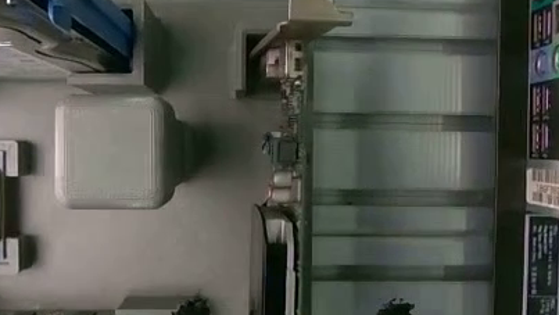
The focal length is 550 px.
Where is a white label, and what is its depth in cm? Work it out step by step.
Location: (549, 188)
Opposite edges: (549, 169), (549, 207)
Span in the image = 207 − 169 = 38 px
Actual span ≈ 1.7 cm
Distance from the camera = focal length × actual span / span in the image = 550 × 1.7 / 38 = 24.6 cm
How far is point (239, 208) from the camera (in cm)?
27.9
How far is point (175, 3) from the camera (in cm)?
27.7
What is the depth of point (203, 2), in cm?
27.7
